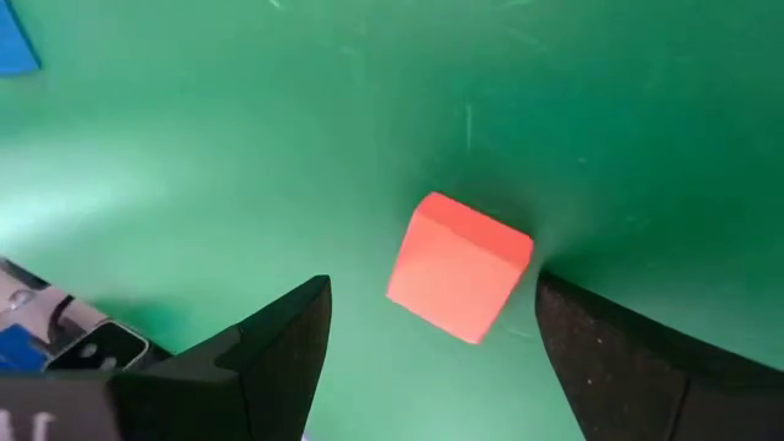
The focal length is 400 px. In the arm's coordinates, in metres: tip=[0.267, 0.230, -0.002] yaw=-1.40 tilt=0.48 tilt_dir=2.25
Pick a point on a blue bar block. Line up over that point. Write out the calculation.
Blue bar block: at (17, 59)
Where the gripper would land: (432, 289)
Error right in the picture ≈ -0.172 m
Error up in the picture ≈ 0.044 m
Picture right, in the arm's axes = (cos(yaw), sin(yaw)) = (cos(-1.40), sin(-1.40)) = (0.170, -0.985)
Picture up, in the arm's axes = (-sin(yaw), cos(yaw)) = (0.985, 0.170)
Move = error right * picture right + error up * picture up = -0.172 * (0.170, -0.985) + 0.044 * (0.985, 0.170) = (0.014, 0.177) m
Target = tip + move = (0.267, 0.230) + (0.014, 0.177) = (0.281, 0.407) m
Distance to move = sqrt(0.014^2 + 0.177^2) = 0.178 m
Lined up to begin with (within 0.02 m)? 0.178 >= 0.02, so no
